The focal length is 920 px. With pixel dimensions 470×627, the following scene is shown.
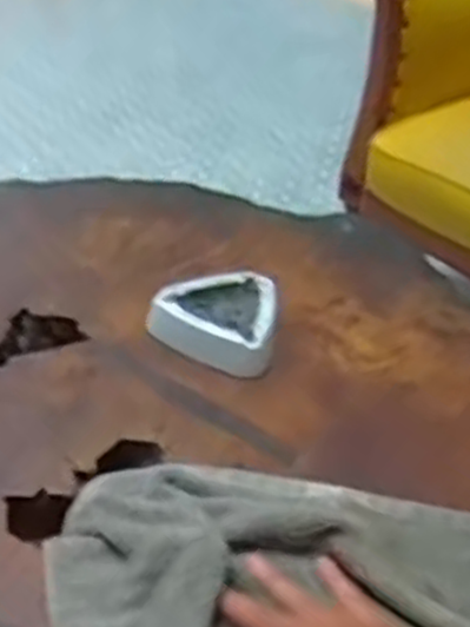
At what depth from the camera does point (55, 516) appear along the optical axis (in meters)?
0.660

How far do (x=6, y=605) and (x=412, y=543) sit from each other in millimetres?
287

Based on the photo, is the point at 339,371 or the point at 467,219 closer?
the point at 339,371

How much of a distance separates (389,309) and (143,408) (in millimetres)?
268

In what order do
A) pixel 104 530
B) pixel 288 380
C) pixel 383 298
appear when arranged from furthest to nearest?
pixel 383 298
pixel 288 380
pixel 104 530

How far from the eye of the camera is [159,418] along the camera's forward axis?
2.411ft

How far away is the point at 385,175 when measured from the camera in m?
1.492

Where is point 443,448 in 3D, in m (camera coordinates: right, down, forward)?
(0.166, 0.108, 0.741)

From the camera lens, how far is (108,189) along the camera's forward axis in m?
1.062

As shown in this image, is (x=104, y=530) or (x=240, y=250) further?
(x=240, y=250)

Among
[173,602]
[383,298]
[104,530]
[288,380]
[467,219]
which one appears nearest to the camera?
[173,602]

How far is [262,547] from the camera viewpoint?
62.3 centimetres

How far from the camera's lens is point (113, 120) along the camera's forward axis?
8.500 ft

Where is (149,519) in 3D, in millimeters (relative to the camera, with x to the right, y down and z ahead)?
(-60, 144, 631)

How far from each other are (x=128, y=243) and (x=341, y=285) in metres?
0.226

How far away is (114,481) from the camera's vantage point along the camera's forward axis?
2.195 ft

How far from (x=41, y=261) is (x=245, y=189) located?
153.8cm

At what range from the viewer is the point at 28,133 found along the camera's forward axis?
253.1cm

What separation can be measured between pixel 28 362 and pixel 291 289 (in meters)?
0.264

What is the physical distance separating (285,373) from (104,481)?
0.209 m

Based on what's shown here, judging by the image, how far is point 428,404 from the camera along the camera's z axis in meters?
0.786

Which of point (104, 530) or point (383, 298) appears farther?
point (383, 298)

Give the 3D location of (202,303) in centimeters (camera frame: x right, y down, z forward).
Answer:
(-3.1, -0.9, 85.9)
